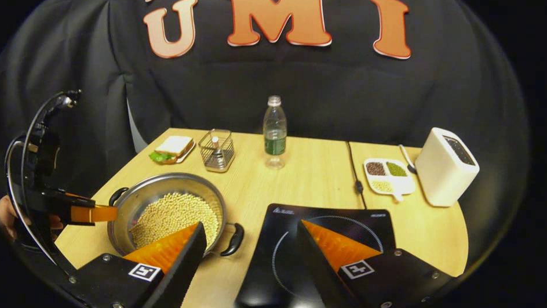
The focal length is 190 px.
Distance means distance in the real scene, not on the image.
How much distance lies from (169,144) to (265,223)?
0.452 meters

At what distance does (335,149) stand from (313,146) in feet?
0.251

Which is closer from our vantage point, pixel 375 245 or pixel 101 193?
pixel 375 245

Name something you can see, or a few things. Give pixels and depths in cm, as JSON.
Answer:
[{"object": "induction cooktop", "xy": [329, 221], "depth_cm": 33.0}]

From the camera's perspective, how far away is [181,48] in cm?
48.2

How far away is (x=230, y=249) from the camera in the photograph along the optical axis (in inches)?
9.82

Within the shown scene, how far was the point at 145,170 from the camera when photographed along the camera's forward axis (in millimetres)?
515

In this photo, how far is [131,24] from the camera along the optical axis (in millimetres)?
391

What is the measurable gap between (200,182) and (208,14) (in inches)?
22.24

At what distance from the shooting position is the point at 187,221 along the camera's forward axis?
34.7cm

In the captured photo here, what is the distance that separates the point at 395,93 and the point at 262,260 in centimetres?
64.2

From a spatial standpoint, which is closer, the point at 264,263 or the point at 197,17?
the point at 264,263

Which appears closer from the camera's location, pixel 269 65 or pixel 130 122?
pixel 269 65

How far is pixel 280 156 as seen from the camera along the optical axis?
0.511 meters

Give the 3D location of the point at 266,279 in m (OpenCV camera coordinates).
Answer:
(-0.002, 0.235, 0.240)

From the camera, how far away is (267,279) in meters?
0.240

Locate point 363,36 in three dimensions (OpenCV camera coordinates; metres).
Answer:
(0.280, -0.375, 0.386)

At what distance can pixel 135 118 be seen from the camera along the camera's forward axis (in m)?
0.736
